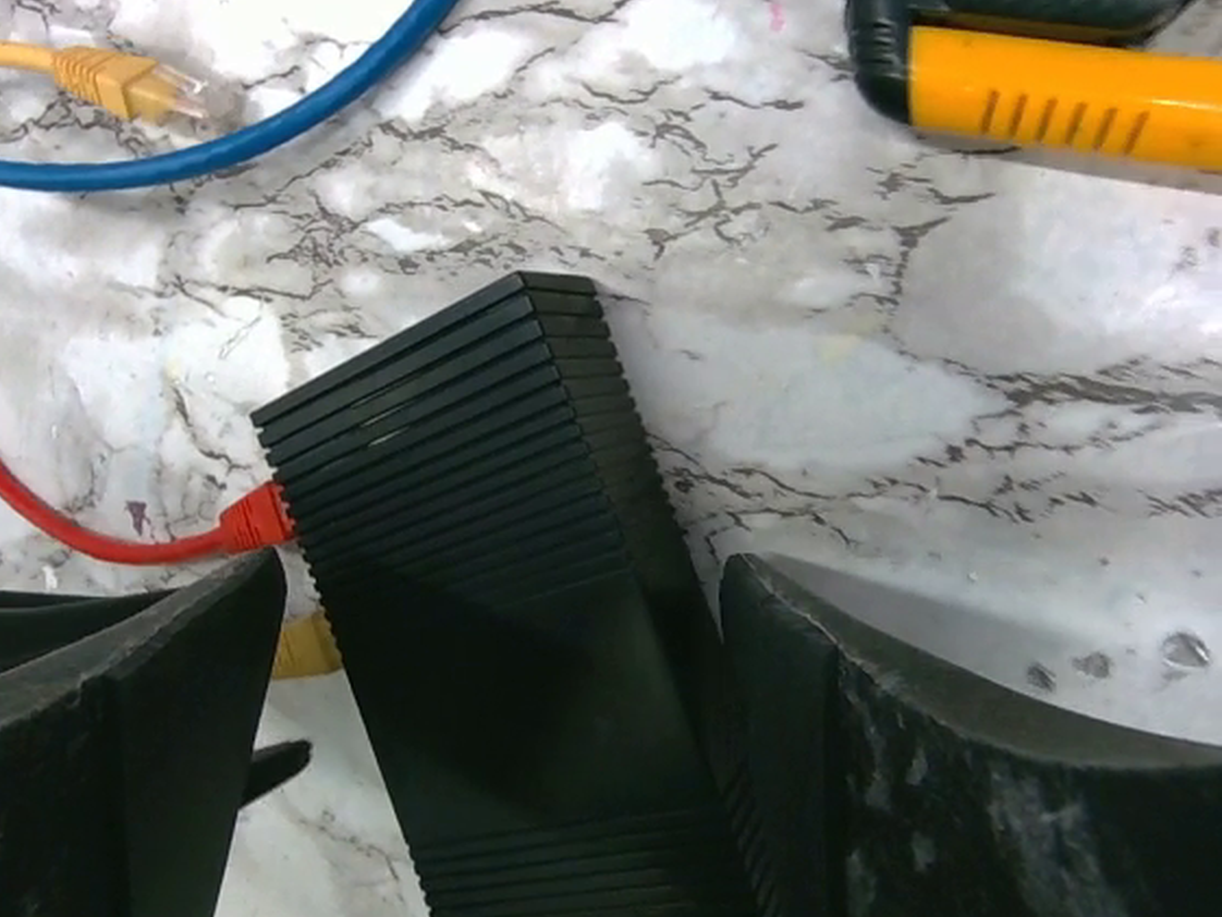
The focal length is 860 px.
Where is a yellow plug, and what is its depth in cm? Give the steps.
Pixel: (129, 86)
Opposite edges: (123, 118), (136, 54)
Apparent size = √((136 - 123)² + (118 - 54)²) = 65 px
Actual size ≈ 1.5 cm
Depth = focal length · actual size / apparent size = 860 · 1.5 / 65 = 19.8 cm
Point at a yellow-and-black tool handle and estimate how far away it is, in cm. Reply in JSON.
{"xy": [983, 33], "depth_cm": 11.3}
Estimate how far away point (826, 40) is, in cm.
13.6
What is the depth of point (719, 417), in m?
0.15
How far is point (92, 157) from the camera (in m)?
0.22
